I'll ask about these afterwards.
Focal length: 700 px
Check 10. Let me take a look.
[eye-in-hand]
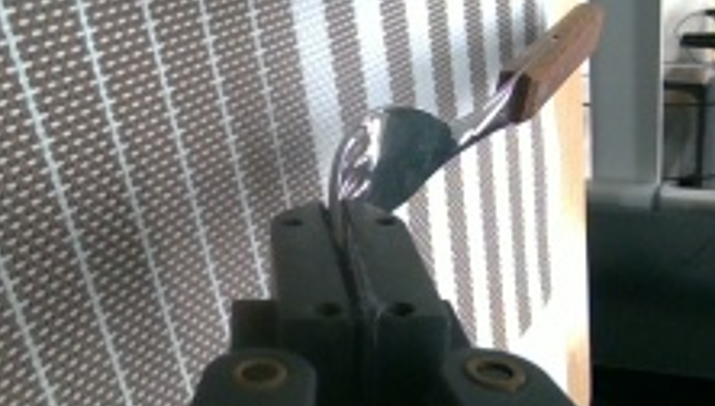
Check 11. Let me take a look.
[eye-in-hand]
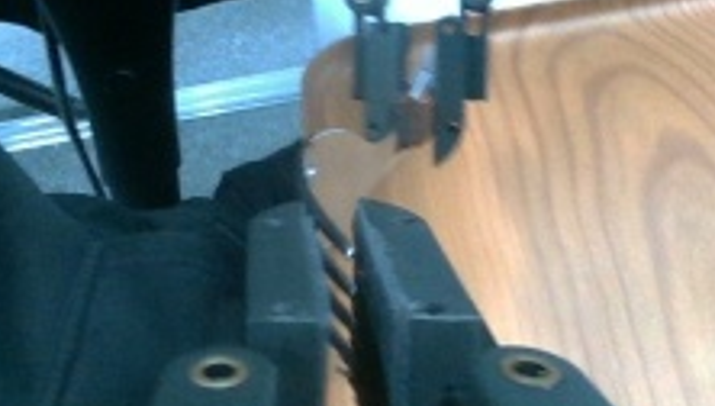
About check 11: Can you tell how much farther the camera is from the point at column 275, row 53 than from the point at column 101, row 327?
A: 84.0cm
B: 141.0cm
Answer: B: 141.0cm
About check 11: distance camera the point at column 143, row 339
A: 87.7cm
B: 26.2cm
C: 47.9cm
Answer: B: 26.2cm
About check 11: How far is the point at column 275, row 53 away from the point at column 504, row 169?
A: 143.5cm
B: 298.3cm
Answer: A: 143.5cm
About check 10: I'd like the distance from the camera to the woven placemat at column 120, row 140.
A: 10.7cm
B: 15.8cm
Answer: A: 10.7cm
